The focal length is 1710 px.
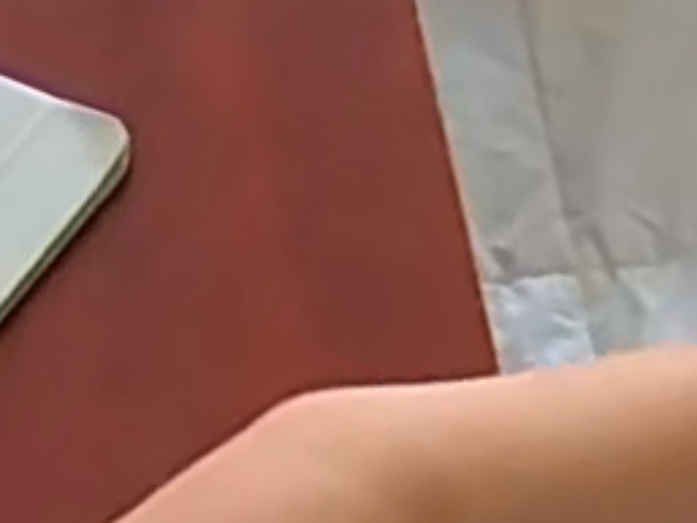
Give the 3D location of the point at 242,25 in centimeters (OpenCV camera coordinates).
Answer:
(-4.8, -10.7, 77.2)

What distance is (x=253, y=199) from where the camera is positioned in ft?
2.395

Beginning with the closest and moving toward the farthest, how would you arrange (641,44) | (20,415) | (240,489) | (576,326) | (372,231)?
(240,489) → (20,415) → (372,231) → (576,326) → (641,44)

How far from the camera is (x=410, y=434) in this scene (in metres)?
0.285

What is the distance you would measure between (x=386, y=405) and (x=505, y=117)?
813 millimetres

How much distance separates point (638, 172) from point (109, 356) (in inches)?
18.73

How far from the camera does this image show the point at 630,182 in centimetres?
106.0

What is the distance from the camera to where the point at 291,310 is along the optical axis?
0.711 meters

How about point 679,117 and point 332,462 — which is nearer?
point 332,462

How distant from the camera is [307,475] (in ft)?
0.885

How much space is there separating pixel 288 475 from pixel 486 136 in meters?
0.830

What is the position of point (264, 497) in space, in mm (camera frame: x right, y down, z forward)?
(-13, 37, 268)

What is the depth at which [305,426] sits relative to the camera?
28.7 cm

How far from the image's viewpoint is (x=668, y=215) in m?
1.045

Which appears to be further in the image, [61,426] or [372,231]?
[372,231]

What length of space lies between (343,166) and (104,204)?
0.106 metres

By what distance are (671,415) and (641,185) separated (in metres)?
0.752

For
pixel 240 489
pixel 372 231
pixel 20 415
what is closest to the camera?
pixel 240 489

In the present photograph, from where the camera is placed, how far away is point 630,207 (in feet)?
3.443

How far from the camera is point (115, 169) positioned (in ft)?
2.319

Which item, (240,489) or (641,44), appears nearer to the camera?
(240,489)

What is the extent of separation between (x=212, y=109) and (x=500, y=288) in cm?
32.0

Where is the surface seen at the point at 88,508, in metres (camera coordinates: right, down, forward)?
(-0.100, 0.095, 0.653)
